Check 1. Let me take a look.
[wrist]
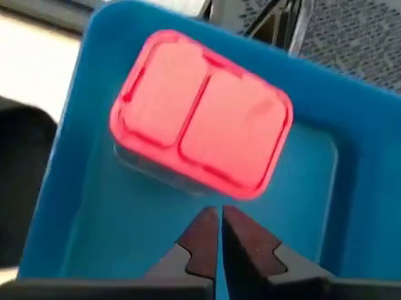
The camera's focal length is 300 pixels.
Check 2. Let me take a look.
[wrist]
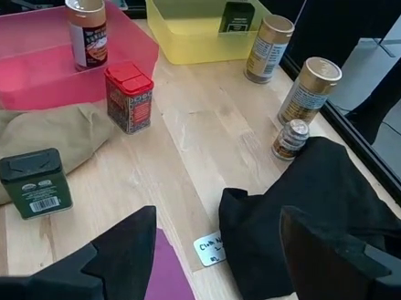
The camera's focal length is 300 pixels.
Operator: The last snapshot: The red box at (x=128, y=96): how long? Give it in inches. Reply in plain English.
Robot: The longest measurement of the red box at (x=128, y=96) is around 4.1 in.
